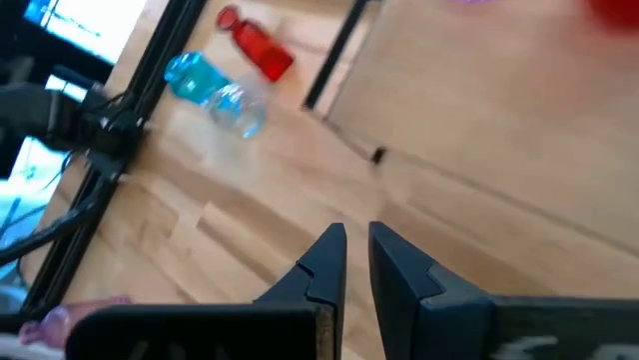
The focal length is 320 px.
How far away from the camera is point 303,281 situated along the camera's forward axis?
65 millimetres

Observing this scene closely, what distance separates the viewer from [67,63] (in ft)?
2.691

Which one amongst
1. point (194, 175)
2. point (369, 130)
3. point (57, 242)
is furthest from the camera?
point (57, 242)

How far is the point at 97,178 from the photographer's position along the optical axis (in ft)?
2.040

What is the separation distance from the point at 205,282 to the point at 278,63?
33.7 centimetres

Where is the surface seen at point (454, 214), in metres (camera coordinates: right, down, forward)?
(0.138, 0.037, 0.348)

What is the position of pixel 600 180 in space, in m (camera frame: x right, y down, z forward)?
(0.156, 0.000, 0.182)

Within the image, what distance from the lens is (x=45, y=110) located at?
1.549 ft

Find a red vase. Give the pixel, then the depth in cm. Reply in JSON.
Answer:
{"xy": [255, 50], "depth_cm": 44.0}

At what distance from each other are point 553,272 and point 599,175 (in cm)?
16.0

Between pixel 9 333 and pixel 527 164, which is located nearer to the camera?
pixel 527 164

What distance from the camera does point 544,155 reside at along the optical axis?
19.6 cm

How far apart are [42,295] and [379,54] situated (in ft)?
2.494

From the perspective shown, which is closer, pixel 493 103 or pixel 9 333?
pixel 493 103

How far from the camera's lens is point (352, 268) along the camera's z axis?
0.384 m

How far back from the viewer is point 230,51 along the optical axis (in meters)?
0.543

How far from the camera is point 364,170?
0.401 metres

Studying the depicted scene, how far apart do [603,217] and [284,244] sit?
0.334m
